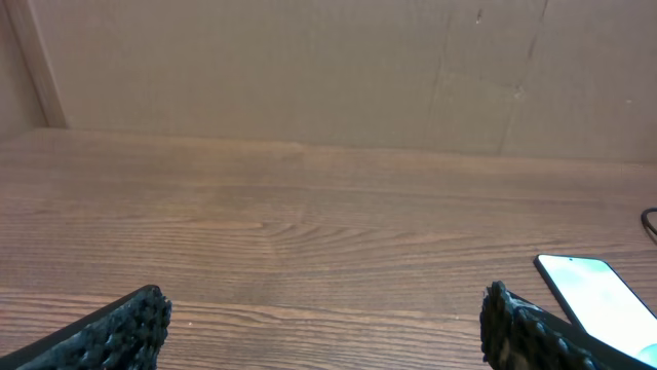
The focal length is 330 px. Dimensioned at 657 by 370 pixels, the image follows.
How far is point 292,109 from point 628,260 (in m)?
0.52

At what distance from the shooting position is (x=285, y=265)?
348 millimetres

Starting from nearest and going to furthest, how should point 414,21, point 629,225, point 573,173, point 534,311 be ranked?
point 534,311
point 629,225
point 414,21
point 573,173

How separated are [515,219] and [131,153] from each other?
602 mm

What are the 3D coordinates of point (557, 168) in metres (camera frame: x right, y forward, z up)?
(0.404, 0.584, 0.031)

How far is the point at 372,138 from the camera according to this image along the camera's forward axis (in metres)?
0.63

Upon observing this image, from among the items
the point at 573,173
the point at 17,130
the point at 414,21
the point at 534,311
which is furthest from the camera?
the point at 17,130

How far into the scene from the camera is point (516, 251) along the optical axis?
0.38 metres

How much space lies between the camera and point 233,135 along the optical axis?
0.63 metres

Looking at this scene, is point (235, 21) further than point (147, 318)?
Yes

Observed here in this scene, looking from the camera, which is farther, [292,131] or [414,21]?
[292,131]

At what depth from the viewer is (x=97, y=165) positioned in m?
0.52

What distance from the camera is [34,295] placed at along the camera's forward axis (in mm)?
300

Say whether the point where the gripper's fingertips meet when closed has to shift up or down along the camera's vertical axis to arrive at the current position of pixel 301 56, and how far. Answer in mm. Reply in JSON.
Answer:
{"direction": "up", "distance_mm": 252}

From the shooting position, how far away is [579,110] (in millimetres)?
592

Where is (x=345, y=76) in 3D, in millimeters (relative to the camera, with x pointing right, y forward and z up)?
(27, 575, 188)

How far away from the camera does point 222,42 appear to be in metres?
0.55

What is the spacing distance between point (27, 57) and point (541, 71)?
2.924ft

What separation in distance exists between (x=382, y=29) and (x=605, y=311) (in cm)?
46.8

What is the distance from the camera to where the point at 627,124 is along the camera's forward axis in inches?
23.71

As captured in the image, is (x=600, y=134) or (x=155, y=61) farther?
(x=600, y=134)

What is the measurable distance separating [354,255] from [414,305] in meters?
0.08

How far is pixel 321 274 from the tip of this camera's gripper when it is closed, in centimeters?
25.1

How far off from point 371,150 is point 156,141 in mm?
392

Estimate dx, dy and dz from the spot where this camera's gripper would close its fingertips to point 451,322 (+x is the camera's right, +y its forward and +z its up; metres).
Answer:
(0.110, 0.201, -0.088)

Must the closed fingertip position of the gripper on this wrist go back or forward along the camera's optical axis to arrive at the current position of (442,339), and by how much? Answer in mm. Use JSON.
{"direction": "forward", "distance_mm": 185}

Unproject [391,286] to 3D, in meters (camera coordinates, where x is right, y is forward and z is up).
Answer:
(0.062, 0.330, -0.100)
